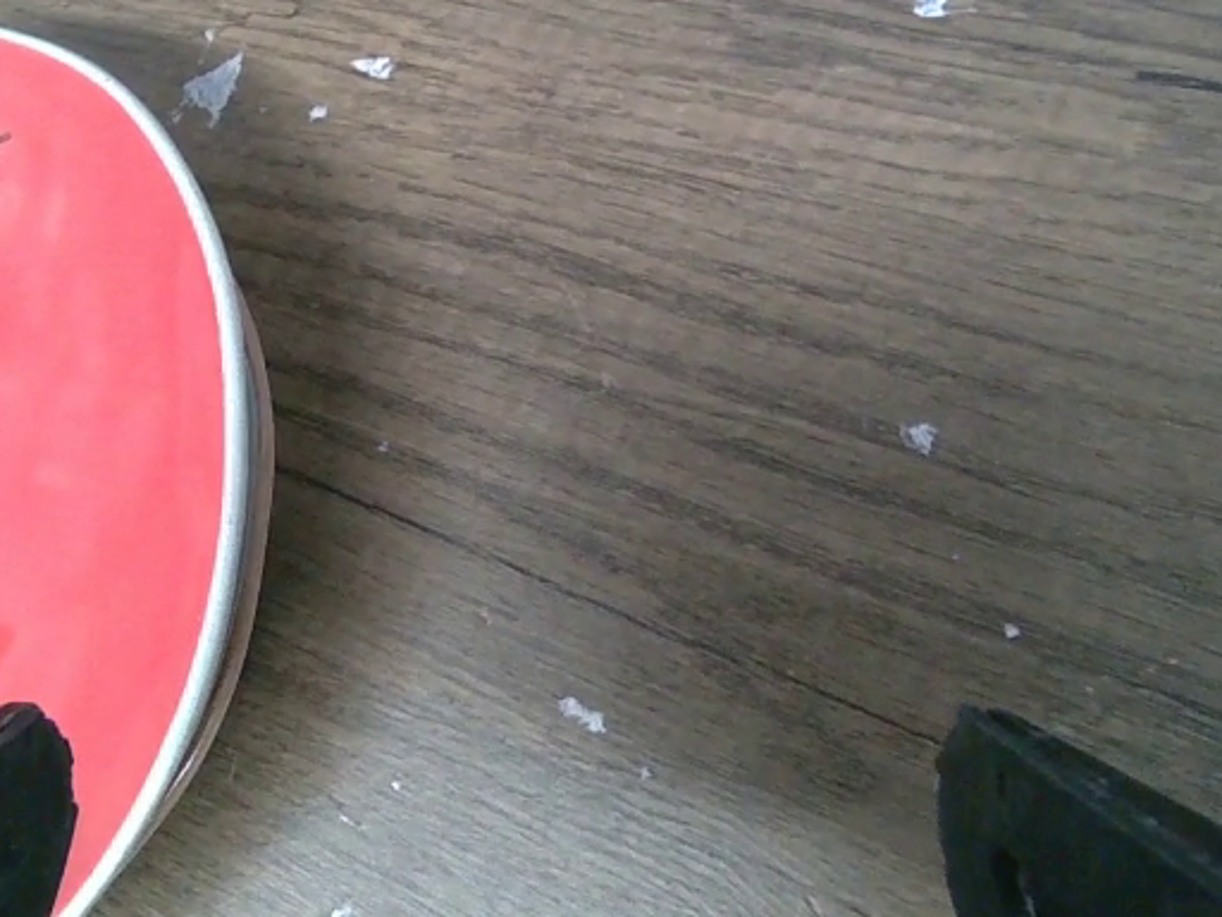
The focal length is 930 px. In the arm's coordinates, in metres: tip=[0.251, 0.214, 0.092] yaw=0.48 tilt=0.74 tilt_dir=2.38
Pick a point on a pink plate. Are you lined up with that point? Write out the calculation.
Pink plate: at (3, 411)
Going straight down, the gripper lands at: (627, 725)
Error right in the picture ≈ -0.126 m
Error up in the picture ≈ 0.062 m
Picture right, in the arm's axes = (cos(yaw), sin(yaw)) = (cos(0.48), sin(0.48)) = (0.887, 0.462)
Picture up, in the arm's axes = (-sin(yaw), cos(yaw)) = (-0.462, 0.887)
Move = error right × picture right + error up × picture up = -0.126 × (0.887, 0.462) + 0.062 × (-0.462, 0.887) = (-0.140, -0.003) m
Goal = tip + move = (0.251, 0.214) + (-0.140, -0.003) = (0.111, 0.211) m
Distance to move = √((-0.140)² + (-0.003)²) = 0.140 m
Lined up (within 0.02 m)? 0.140 ≥ 0.02, so no
